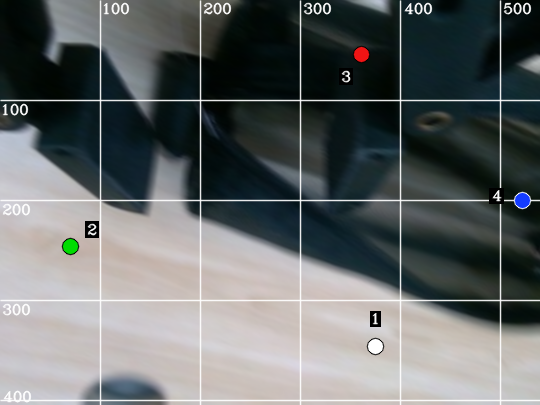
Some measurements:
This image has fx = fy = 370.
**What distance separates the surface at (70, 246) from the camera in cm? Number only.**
17.4

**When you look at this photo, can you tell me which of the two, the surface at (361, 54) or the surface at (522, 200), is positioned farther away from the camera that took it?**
surface at (522, 200)

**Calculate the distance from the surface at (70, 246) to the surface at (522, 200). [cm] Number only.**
23.6

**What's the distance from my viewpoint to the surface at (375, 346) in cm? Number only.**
23.3

